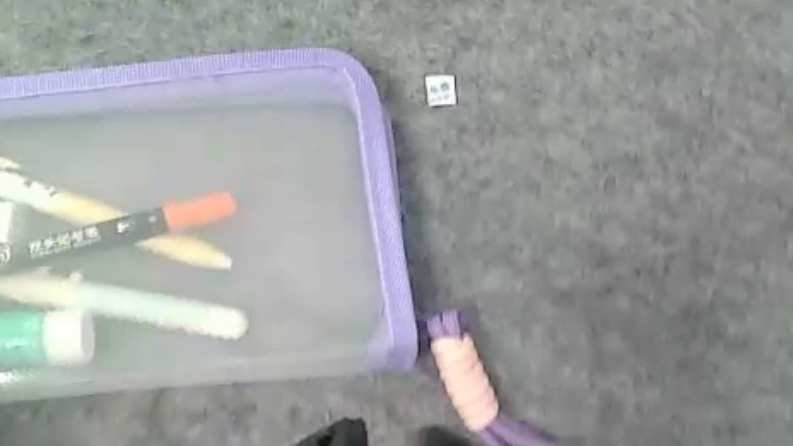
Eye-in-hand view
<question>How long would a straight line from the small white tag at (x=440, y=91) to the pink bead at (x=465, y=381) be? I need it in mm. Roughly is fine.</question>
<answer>127 mm</answer>
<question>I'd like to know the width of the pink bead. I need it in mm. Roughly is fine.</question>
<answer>16 mm</answer>
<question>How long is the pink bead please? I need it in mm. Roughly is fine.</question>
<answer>38 mm</answer>
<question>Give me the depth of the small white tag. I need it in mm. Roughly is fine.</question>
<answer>330 mm</answer>
